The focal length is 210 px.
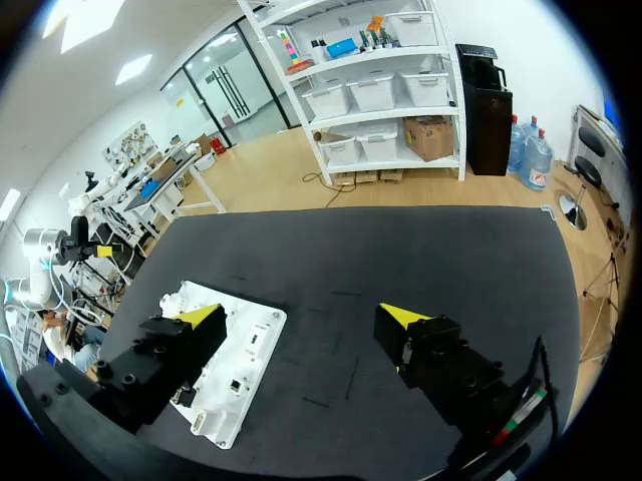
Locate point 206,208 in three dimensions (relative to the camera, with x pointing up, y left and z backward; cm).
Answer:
(31.3, 124.0, -231.8)

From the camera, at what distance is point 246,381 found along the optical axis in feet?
0.792

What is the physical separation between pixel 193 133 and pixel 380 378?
4.462 metres

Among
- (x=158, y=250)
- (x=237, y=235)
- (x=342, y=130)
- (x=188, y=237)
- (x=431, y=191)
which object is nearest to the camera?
(x=237, y=235)

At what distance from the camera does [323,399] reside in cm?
20.1

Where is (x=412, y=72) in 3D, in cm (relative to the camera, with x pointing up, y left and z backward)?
(98.8, -62.4, -89.0)

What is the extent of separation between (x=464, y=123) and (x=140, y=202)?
8.396 ft

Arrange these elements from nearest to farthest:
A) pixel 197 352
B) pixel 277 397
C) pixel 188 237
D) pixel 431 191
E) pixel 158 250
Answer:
pixel 197 352, pixel 277 397, pixel 188 237, pixel 158 250, pixel 431 191

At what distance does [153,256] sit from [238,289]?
515mm

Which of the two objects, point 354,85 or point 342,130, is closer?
point 354,85

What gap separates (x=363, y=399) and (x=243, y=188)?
230.8 centimetres

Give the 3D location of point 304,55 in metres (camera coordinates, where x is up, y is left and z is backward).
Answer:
(1.272, 0.039, -1.101)

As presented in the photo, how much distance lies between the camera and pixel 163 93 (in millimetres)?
2644

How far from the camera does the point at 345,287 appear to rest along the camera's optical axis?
0.300 metres

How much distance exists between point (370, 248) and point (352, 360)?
0.574 feet

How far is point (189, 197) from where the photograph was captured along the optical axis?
282.7 centimetres

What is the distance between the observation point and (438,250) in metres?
0.274

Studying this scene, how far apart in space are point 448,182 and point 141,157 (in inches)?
167.96

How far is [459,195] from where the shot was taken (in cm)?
110.9

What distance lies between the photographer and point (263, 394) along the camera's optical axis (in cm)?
22.6

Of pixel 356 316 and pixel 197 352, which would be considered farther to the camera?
pixel 356 316

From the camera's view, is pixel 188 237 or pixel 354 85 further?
pixel 354 85

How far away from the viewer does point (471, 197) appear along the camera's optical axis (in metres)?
1.058
